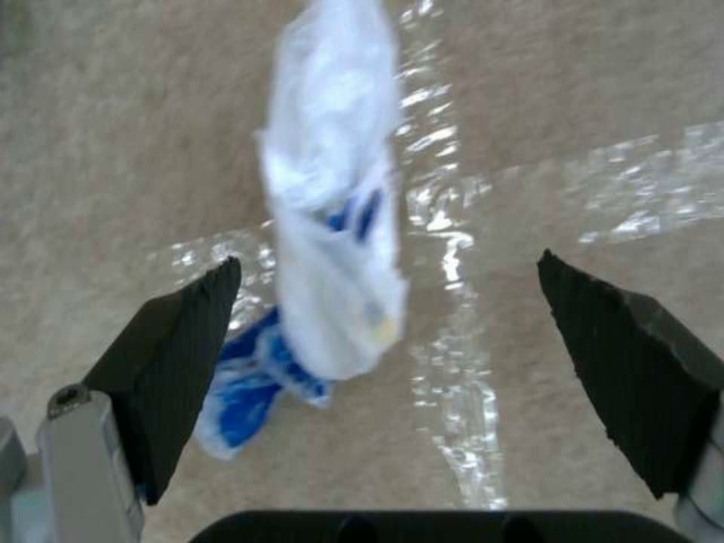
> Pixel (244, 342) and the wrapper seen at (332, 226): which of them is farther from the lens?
Pixel (244, 342).
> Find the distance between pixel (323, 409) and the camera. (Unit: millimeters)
Around 212 mm.
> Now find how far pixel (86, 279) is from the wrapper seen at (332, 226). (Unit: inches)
That's roughly 6.1 in.
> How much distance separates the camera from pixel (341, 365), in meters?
It's about 0.176 m away.
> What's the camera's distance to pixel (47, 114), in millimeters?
Its depth is about 212 mm.
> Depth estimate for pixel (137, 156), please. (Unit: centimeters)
It's roughly 21.2 cm from the lens.
